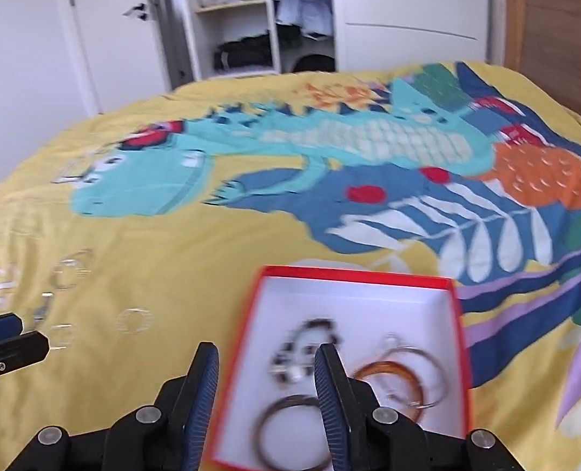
Input: Compute the norm of the vector from the point at 381,464 to the point at 290,254. Give it in centimeters.
Output: Roughly 34.4 centimetres.
Input: How long would a straight line from the point at 460,90 to the point at 173,332 be in centimeters?
Output: Roughly 91.3 centimetres.
Input: how far the point at 430,258 from the point at 112,149
Give it in centimeters.
Output: Roughly 79.4 centimetres.
Input: I'm trying to figure out if the point at 112,149 or the point at 290,254 is closer to the camera. Which?
Output: The point at 290,254.
Input: Less than 40 centimetres from the camera: is that where the point at 460,90 is?
Output: No.
